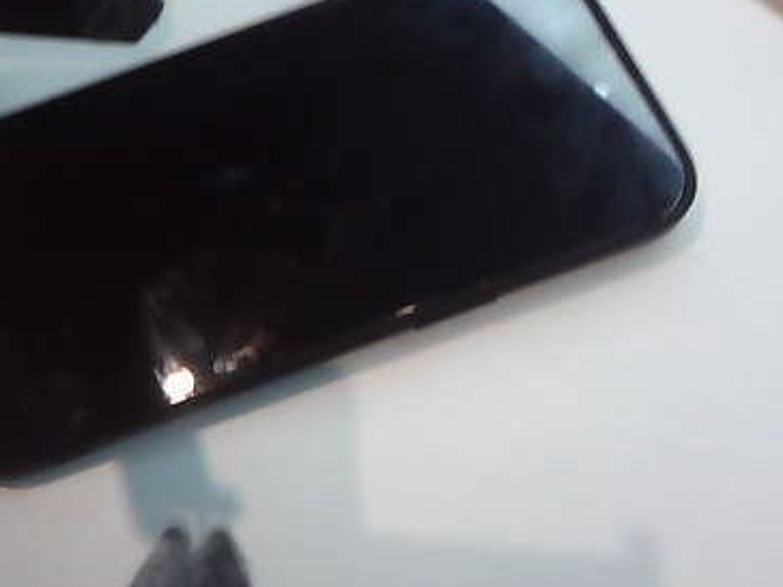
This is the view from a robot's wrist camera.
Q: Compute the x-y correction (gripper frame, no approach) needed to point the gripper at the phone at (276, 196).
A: right by 5 millimetres; down by 35 millimetres
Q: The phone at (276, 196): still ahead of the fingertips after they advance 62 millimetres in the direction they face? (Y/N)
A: Y
